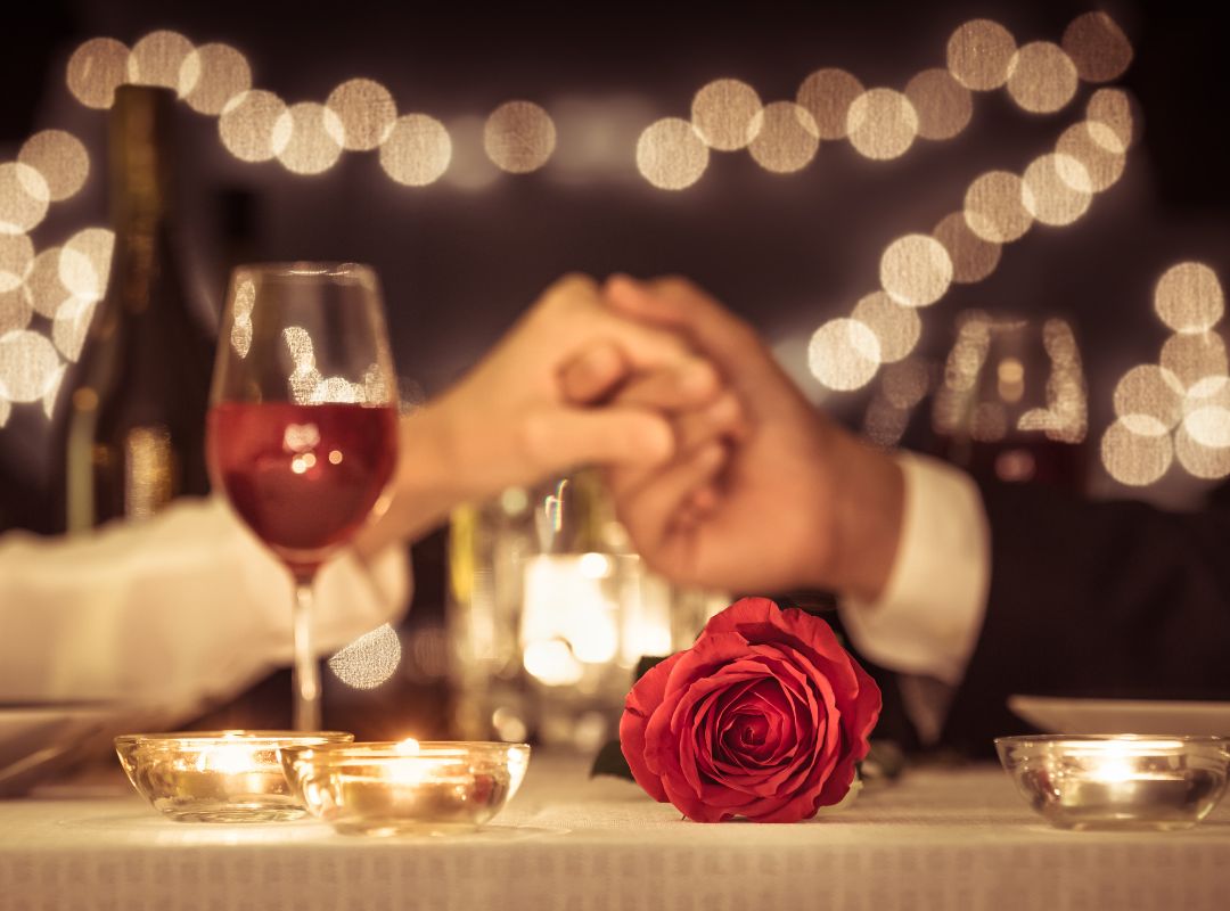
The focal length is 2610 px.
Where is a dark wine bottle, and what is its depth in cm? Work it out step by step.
Position in the image: (139, 341)
Opposite edges: (132, 518), (150, 90)
Size in the image = √((150 - 132)² + (518 - 90)²) = 428 px
Actual size ≈ 25.3 cm
Distance from the camera = focal length × actual size / size in the image = 2610 × 25.3 / 428 = 154.3 cm
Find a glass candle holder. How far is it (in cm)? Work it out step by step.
Position in the image: (404, 785)
Opposite edges: (292, 785), (521, 782)
Size in the image = √((521 - 292)² + (785 - 782)²) = 229 px
Actual size ≈ 7.3 cm
Distance from the camera = focal length × actual size / size in the image = 2610 × 7.3 / 229 = 83.2 cm
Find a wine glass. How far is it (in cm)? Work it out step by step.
Position in the image: (303, 421)
Opposite edges: (303, 263), (303, 728)
Size in the image = 728 - 263 = 465 px
Actual size ≈ 18.9 cm
Distance from the camera = focal length × actual size / size in the image = 2610 × 18.9 / 465 = 106.1 cm
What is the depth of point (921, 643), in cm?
144.4
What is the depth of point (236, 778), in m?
0.879
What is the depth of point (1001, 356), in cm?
143.4
